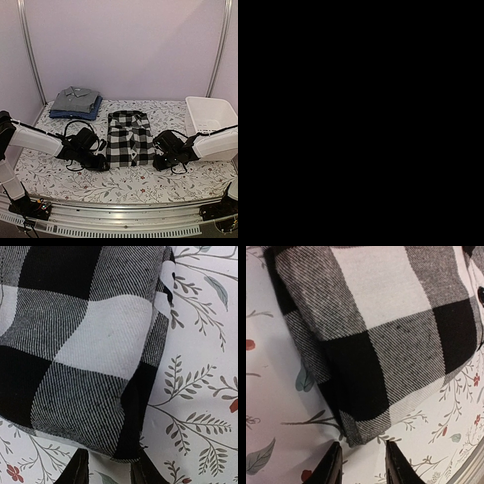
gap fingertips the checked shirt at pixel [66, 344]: 67 mm.
